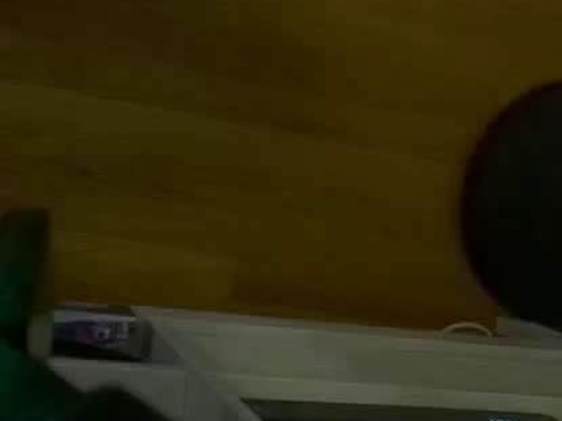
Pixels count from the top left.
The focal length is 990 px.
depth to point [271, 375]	3.8 feet
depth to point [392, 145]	4.6 feet
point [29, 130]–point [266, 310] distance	1.3 feet
